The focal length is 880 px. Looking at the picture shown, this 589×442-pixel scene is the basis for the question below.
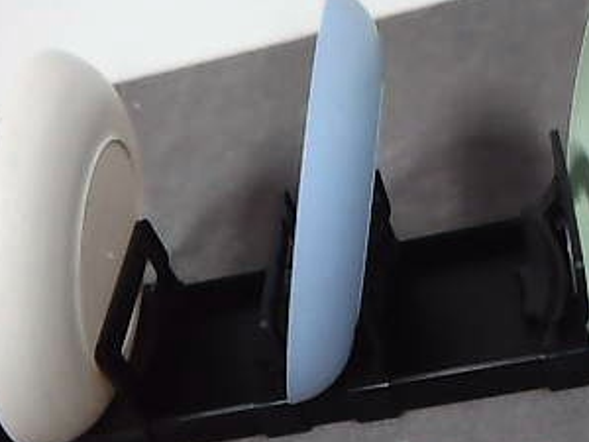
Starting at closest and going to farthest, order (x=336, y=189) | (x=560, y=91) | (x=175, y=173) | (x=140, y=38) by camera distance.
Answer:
(x=336, y=189) < (x=560, y=91) < (x=175, y=173) < (x=140, y=38)

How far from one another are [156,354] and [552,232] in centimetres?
23.7

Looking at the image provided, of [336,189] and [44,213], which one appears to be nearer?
[336,189]

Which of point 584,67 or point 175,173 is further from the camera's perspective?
point 175,173

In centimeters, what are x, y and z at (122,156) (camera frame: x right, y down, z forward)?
(-8.7, -3.2, 47.5)

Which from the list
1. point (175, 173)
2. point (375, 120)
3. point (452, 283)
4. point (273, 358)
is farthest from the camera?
point (175, 173)

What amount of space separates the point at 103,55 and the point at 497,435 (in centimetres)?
54.2

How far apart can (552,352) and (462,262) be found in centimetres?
10.4

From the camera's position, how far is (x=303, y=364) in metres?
0.370

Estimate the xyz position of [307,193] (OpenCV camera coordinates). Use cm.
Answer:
(0.5, -1.0, 33.6)

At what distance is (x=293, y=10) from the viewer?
30.30 inches

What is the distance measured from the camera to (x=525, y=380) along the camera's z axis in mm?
422

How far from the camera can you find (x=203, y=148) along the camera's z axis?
699 millimetres

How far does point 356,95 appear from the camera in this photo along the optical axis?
35.2 centimetres

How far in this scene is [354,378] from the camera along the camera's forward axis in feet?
1.440

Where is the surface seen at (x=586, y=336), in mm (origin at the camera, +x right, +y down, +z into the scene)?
(140, 55, 410)

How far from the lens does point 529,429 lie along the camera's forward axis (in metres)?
0.410

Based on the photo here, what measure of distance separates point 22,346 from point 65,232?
0.170ft

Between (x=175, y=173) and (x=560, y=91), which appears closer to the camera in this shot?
(x=560, y=91)

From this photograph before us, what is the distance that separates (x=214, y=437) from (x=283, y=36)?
41.7 centimetres

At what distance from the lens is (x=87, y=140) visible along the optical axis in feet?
1.395

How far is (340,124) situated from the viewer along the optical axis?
34.2cm

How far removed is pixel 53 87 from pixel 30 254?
7.9cm
